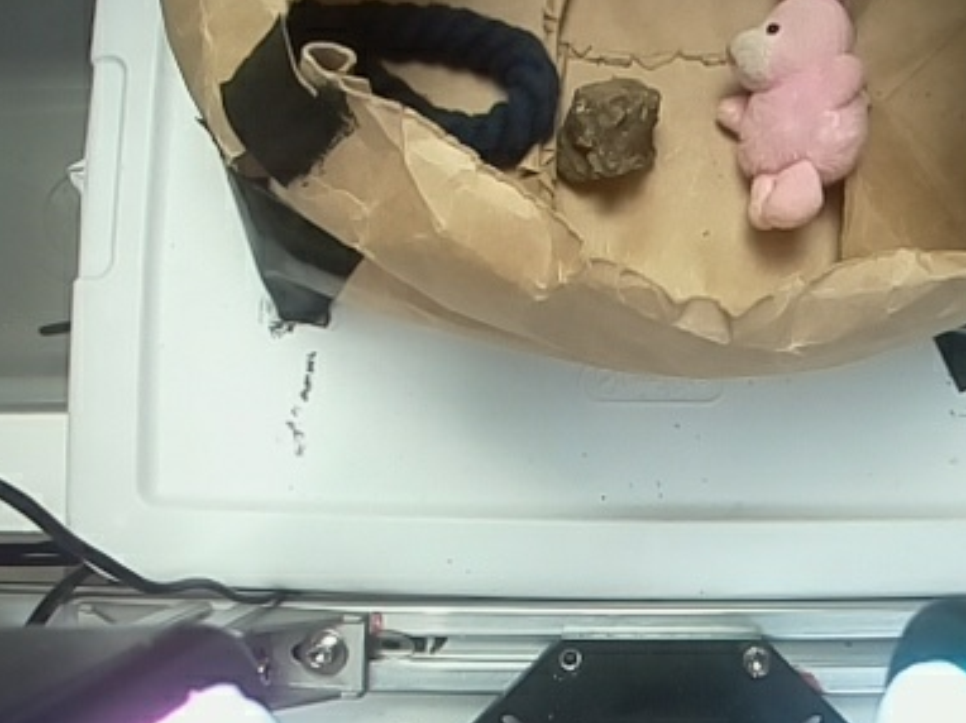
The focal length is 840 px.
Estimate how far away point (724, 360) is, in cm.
16.8
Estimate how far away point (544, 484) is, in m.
0.285
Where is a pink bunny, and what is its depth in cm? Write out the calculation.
Location: (800, 120)
Edge pixels: (730, 58), (861, 67)
Span in pixels = √((861 - 730)² + (67 - 58)²) = 131 px
Physical span ≈ 4.1 cm
Distance = focal length × physical span / span in pixels = 840 × 4.1 / 131 = 26.3 cm
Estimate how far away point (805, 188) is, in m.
0.261
